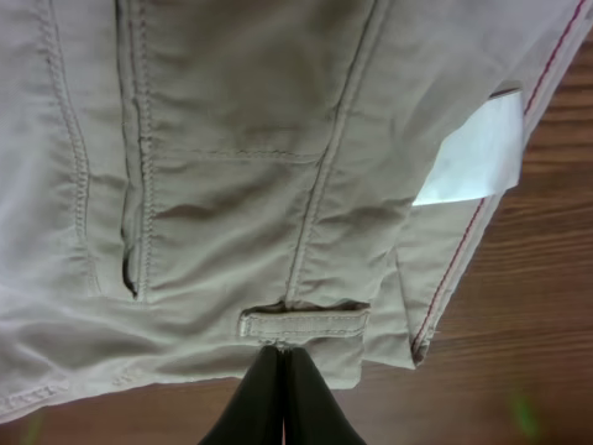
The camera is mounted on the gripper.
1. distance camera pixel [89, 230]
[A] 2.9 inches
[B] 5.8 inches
B
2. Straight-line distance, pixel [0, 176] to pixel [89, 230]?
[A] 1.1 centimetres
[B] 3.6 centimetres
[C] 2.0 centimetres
B
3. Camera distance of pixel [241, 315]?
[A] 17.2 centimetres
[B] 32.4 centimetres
A
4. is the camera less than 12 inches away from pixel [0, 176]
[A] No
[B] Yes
B
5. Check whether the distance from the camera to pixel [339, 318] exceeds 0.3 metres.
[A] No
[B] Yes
A
